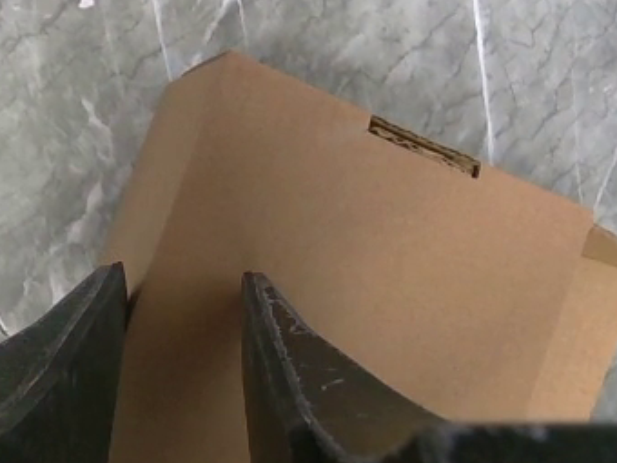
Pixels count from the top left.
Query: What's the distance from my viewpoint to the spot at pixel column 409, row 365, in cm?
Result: 16.8 cm.
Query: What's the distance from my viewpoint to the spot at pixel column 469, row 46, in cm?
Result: 23.9 cm.
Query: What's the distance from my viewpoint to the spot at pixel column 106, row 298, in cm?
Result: 12.7 cm.
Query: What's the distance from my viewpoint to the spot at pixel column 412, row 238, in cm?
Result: 16.5 cm.
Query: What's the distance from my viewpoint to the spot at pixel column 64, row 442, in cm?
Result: 9.5 cm.
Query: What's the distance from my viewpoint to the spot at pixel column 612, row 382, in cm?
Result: 27.1 cm.
